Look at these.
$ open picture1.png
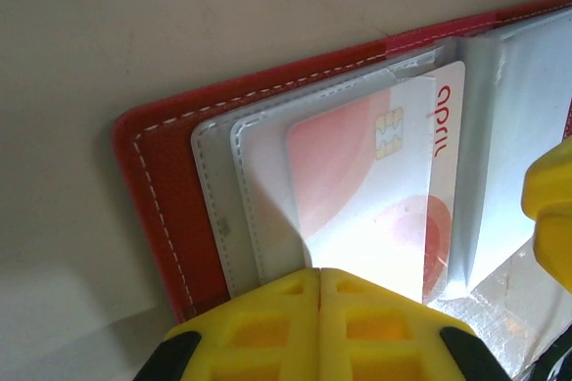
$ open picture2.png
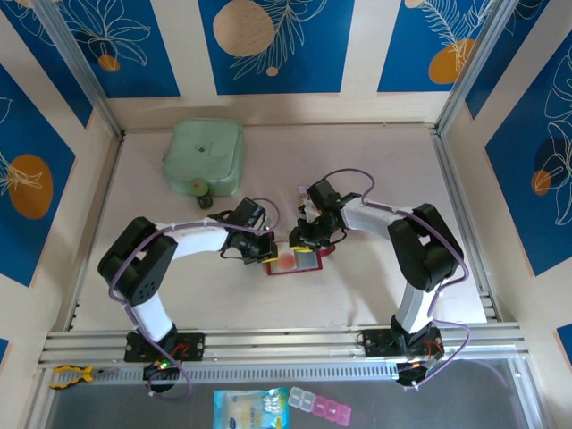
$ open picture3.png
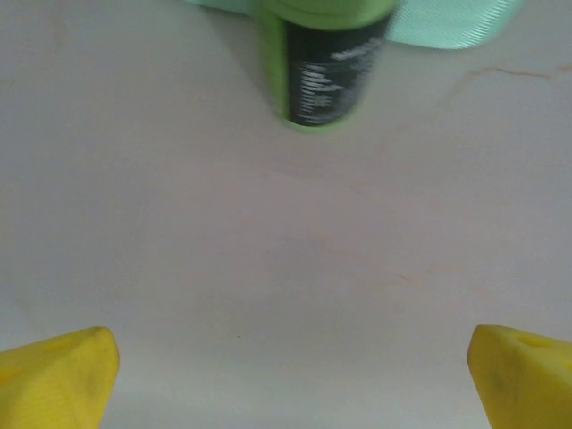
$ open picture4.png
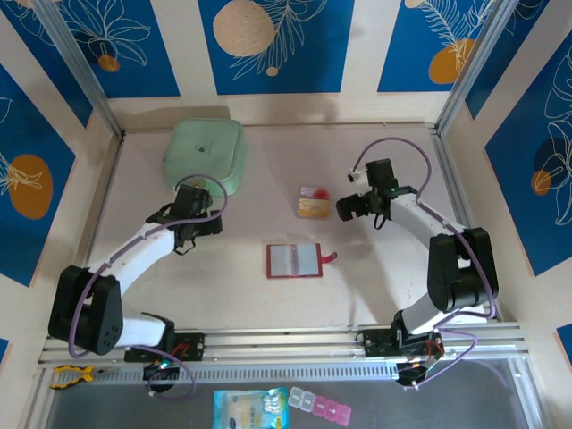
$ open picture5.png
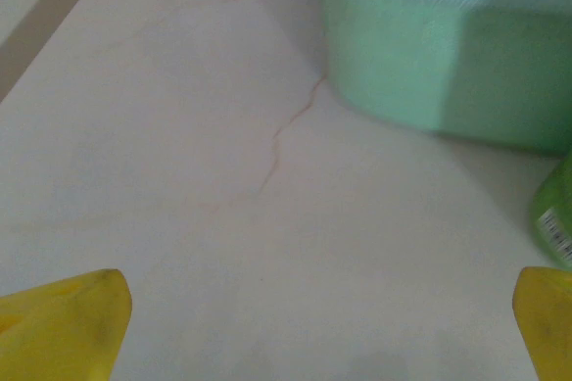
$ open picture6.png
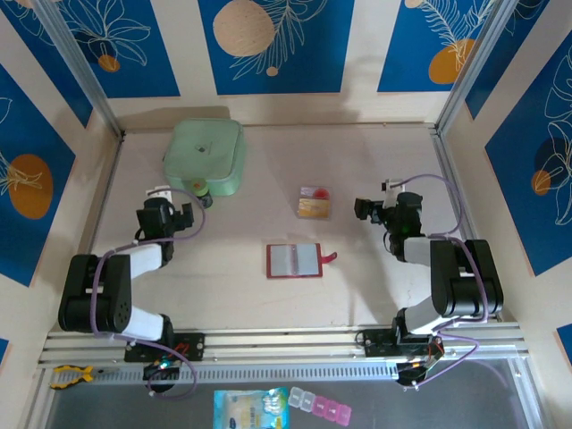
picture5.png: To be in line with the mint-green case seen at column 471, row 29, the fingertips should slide 4.9 cm right.
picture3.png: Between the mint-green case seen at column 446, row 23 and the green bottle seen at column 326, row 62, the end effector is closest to the green bottle.
